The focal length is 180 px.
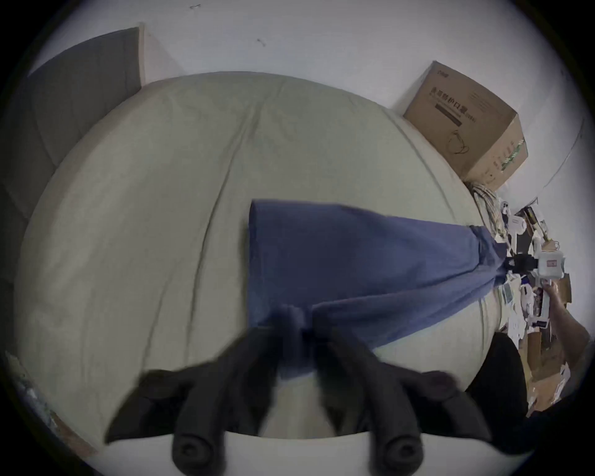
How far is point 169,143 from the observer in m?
0.200

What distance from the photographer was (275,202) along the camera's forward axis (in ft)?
0.611

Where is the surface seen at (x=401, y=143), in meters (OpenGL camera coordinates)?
(0.324, 0.300, -0.436)

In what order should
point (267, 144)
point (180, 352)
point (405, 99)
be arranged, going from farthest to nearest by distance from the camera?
point (405, 99)
point (267, 144)
point (180, 352)

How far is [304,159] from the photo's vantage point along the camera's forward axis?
0.797ft

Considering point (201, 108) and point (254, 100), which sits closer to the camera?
point (201, 108)

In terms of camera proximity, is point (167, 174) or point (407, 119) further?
point (407, 119)

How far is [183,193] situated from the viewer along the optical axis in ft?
0.546

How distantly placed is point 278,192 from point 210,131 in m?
0.176

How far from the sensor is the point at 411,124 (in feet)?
2.460

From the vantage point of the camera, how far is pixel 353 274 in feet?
0.568

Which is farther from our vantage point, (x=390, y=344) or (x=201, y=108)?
(x=201, y=108)

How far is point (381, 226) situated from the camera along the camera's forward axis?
20.8 centimetres

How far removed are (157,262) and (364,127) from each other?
0.531 metres

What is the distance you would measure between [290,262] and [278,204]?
0.064m

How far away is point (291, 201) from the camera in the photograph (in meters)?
0.194

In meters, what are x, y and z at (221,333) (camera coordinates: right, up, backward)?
(-0.060, -0.075, -0.118)

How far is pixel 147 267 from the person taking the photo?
0.121 meters

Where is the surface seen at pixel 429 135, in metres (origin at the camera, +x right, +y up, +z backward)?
(0.730, 0.574, -0.684)

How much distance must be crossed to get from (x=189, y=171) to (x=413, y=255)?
1.011 feet

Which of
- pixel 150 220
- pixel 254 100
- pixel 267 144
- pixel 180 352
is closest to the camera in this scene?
pixel 180 352

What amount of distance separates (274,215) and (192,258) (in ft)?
0.297

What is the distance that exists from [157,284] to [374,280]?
213 millimetres
